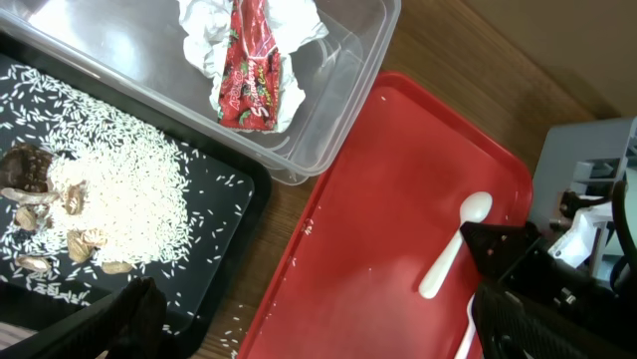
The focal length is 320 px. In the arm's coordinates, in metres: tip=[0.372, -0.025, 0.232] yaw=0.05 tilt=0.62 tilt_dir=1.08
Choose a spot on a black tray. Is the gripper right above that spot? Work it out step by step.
Black tray: pixel (32, 310)
Where the gripper would land: (233, 227)
Offset right in the image: about -0.160 m
Offset up in the image: about -0.066 m
Image right, in the arm's axes = (cos(yaw), sin(yaw)) = (cos(0.05), sin(0.05)) = (0.999, 0.050)
Image up, in the arm's axes = (-sin(yaw), cos(yaw)) = (-0.050, 0.999)
Move = offset right * image right + offset up * image up = -0.160 * (0.999, 0.050) + (-0.066) * (-0.050, 0.999) = (-0.157, -0.074) m
Goal = tip + move = (0.372, -0.025) + (-0.157, -0.074) = (0.215, -0.099) m
Distance to move = sqrt((-0.157)^2 + (-0.074)^2) = 0.174 m
Lined up (within 0.02 m)? 0.174 >= 0.02, so no
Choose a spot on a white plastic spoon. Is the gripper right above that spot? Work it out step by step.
White plastic spoon: pixel (476, 204)
Where the gripper would land: (233, 227)
Offset right in the image: about 0.308 m
Offset up in the image: about 0.026 m
Image right, in the arm's axes = (cos(yaw), sin(yaw)) = (cos(0.05), sin(0.05)) = (0.999, 0.050)
Image up, in the arm's axes = (-sin(yaw), cos(yaw)) = (-0.050, 0.999)
Move = offset right * image right + offset up * image up = 0.308 * (0.999, 0.050) + 0.026 * (-0.050, 0.999) = (0.306, 0.041) m
Goal = tip + move = (0.372, -0.025) + (0.306, 0.041) = (0.678, 0.016) m
Distance to move = sqrt(0.306^2 + 0.041^2) = 0.309 m
Lined up (within 0.02 m)? 0.309 >= 0.02, so no
